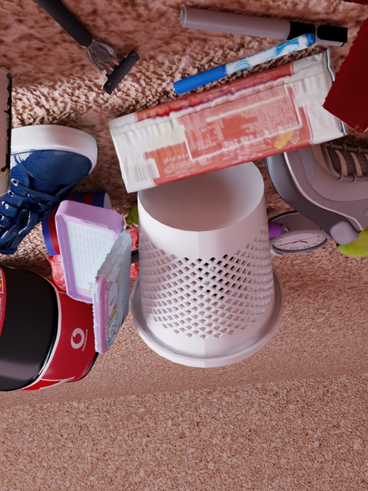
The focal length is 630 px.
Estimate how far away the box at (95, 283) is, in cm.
72.7
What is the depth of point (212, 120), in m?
0.570
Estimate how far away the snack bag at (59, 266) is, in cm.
91.5
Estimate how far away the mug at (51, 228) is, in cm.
80.0
